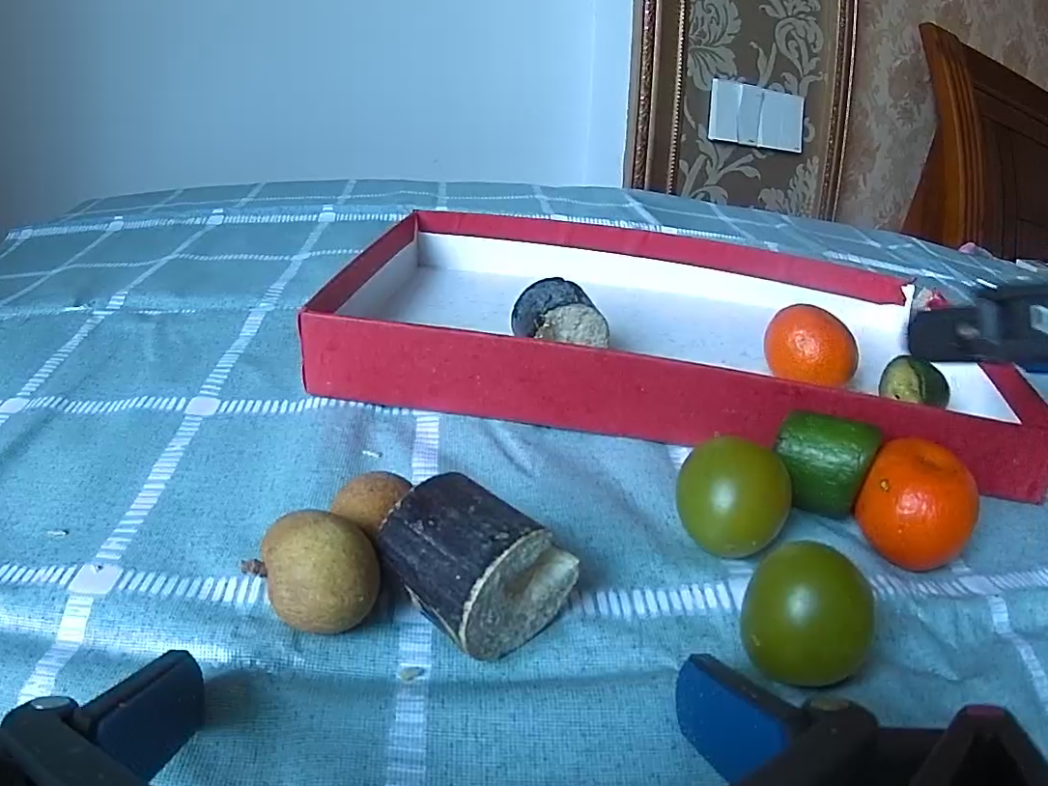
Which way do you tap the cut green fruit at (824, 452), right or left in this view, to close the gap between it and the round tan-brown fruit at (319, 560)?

left

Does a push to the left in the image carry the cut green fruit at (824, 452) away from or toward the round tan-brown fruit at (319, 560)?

toward

